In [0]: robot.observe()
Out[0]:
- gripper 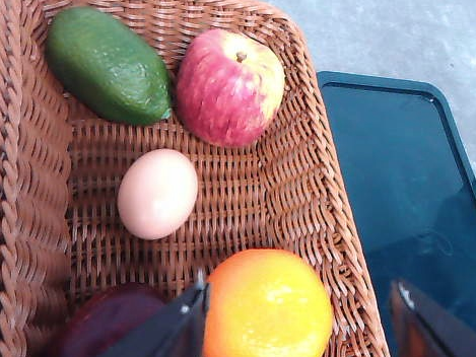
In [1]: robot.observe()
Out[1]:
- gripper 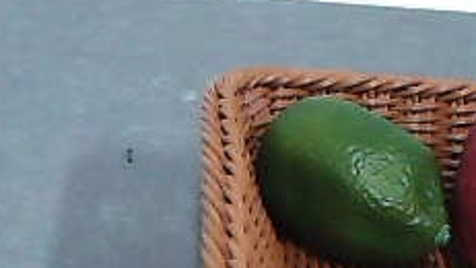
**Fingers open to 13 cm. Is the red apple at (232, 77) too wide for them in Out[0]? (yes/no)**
no

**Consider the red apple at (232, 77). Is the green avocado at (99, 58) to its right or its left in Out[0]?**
left

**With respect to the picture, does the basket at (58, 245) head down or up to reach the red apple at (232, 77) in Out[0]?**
up

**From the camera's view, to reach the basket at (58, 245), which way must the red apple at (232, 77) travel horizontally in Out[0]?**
left

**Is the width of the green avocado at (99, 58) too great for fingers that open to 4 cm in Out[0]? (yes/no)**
yes

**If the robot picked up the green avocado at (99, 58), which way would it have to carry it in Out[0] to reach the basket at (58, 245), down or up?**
down

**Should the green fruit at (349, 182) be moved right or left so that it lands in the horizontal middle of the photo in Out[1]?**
left

